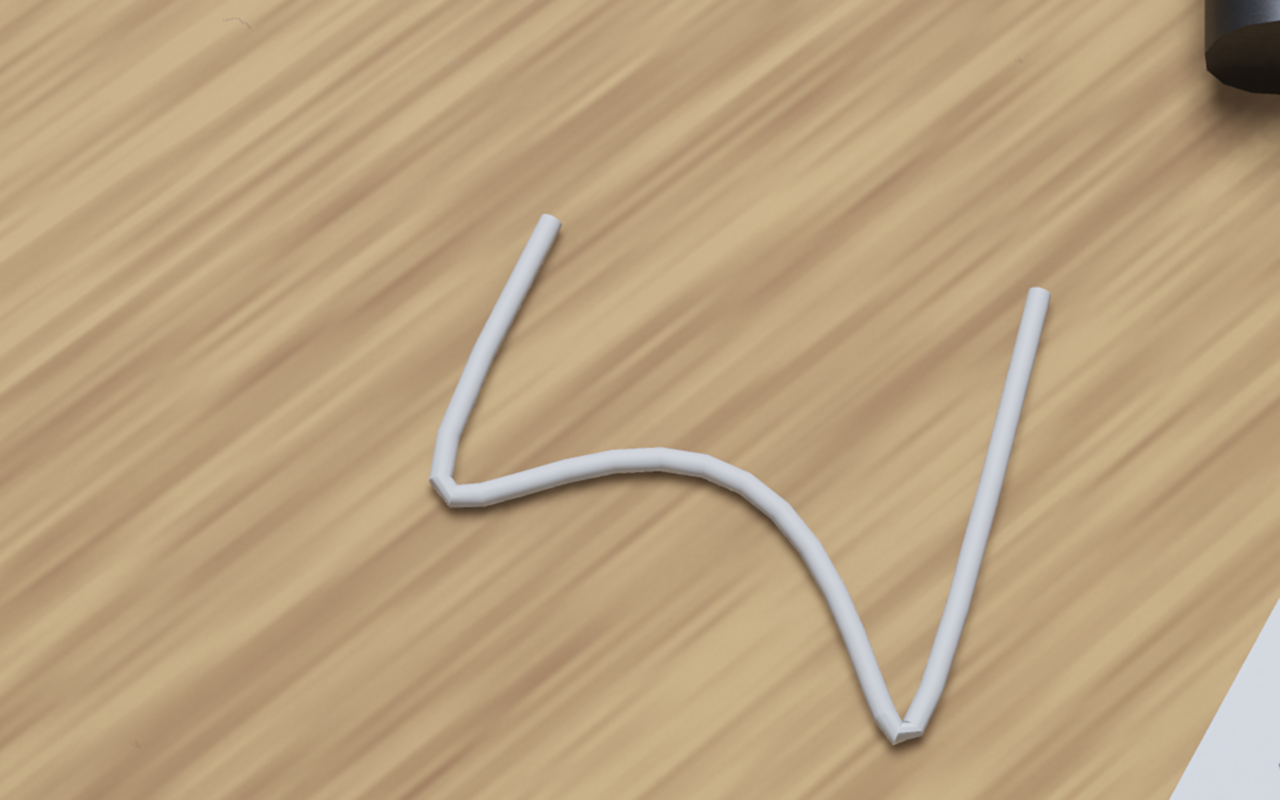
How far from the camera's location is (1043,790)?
0.511 m

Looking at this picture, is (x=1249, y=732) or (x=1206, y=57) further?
(x=1206, y=57)

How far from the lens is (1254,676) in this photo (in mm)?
519

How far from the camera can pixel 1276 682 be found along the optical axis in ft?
1.702

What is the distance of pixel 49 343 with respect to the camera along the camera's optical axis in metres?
0.536

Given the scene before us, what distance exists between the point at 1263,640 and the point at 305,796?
0.157 metres

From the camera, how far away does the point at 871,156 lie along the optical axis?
0.553 metres

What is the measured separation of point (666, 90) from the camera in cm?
55.7

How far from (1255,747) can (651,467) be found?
0.108 meters

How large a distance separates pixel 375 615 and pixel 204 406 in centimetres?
4.7

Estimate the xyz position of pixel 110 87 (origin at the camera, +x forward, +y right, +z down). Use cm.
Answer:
(55.4, -9.2, -5.4)

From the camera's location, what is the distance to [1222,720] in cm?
51.6

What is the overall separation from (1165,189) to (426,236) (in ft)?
0.419

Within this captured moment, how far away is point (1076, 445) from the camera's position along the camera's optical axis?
0.534 metres

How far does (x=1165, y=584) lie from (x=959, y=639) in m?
0.036

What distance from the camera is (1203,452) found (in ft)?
1.752

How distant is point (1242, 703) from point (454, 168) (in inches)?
6.32

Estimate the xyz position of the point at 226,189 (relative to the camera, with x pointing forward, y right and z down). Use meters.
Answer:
(0.548, -0.071, -0.036)

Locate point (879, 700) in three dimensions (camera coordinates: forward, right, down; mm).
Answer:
(512, 38, 48)
